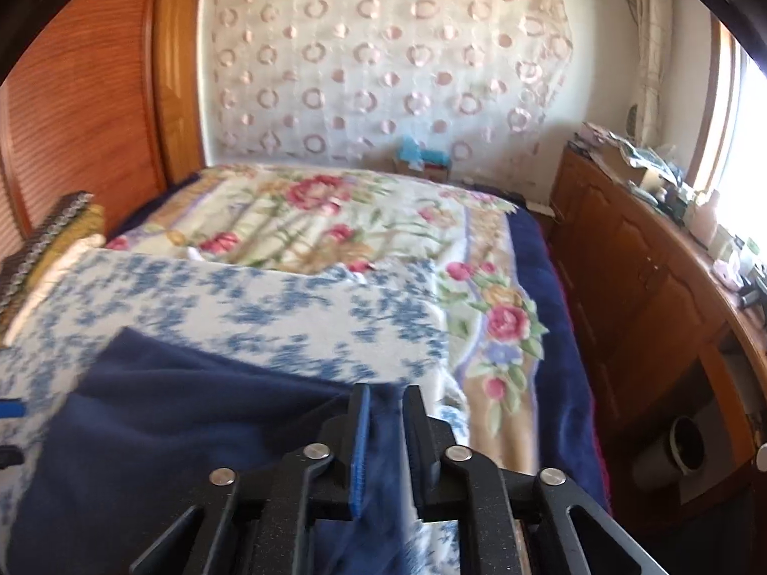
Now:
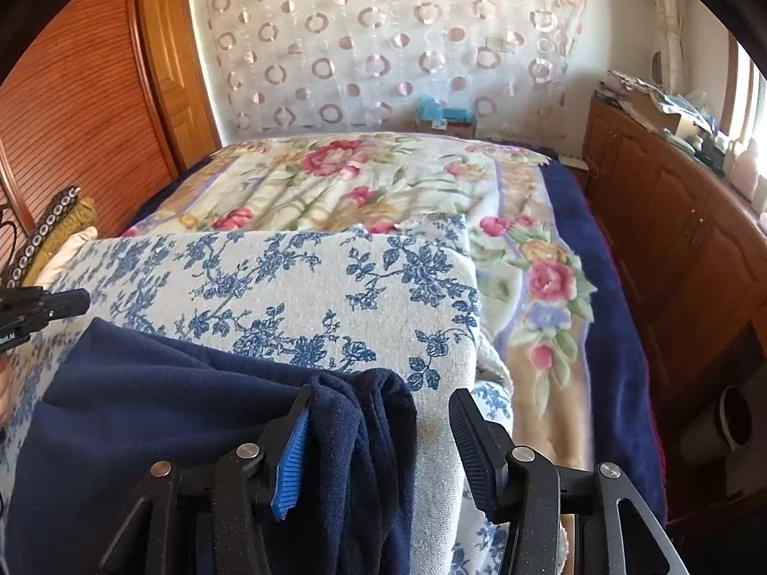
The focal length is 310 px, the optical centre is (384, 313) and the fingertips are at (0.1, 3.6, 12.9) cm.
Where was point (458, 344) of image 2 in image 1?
[430, 370]
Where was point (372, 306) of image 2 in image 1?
[371, 341]
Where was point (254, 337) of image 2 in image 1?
[283, 357]
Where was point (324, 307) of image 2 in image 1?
[334, 338]
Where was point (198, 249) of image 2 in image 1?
[220, 279]
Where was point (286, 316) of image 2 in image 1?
[307, 343]
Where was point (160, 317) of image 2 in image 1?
[192, 334]
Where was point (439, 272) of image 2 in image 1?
[418, 318]
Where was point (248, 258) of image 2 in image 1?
[269, 293]
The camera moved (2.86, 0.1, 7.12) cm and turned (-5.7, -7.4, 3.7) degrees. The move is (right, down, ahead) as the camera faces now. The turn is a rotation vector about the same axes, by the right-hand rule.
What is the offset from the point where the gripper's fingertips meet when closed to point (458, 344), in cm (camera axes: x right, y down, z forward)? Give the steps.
Match in image 1: (430, 370)
Lens distortion: small
Corrected for the turn = (430, 370) rotated by (5.7, 7.4, -3.7) degrees = (474, 335)
Shift in x = 474 - 458 = 16 px
Pixels from centre = 474 - 384 = 90 px
Depth = (focal length * move right - pixels from centre * move ahead) / shift = (310 * 2.86 - 90 * 7.12) / 16 = (886.6 - 640.8) / 16 = 245.8 / 16 = 15.4 cm
Right of the camera = (x - centre x) * depth / focal length = (458 - 384) * 15.4 / 310 = 3.7 cm
Down from the camera = (y - centre y) * depth / focal length = (344 - 313) * 15.4 / 310 = 1.5 cm
From the fingertips = (right, down, depth) - fingertips = (3.7, 1.5, 15.4) - (0.1, 3.6, 12.9) = (3.6, -2.1, 2.5) cm
Is that point where the fingertips would close? no
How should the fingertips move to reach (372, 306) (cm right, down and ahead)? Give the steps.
Match in image 1: (371, 341)
Lens distortion: small
Corrected for the turn = (371, 341) rotated by (5.7, 7.4, -3.7) degrees = (412, 310)
Shift in x = 412 - 372 = 40 px
Pixels from centre = 412 - 384 = 28 px
Depth = (focal length * move right - pixels from centre * move ahead) / shift = (310 * 2.86 - 28 * 7.12) / 40 = (886.6 - 199.36) / 40 = 687.24 / 40 = 17.2 cm
Right of the camera = (x - centre x) * depth / focal length = (372 - 384) * 17.2 / 310 = -0.7 cm
Down from the camera = (y - centre y) * depth / focal length = (306 - 313) * 17.2 / 310 = -0.4 cm
From the fingertips = (right, down, depth) - fingertips = (-0.7, -0.4, 17.2) - (0.1, 3.6, 12.9) = (-0.8, -4.0, 4.3) cm
Is that point where the fingertips would close? no
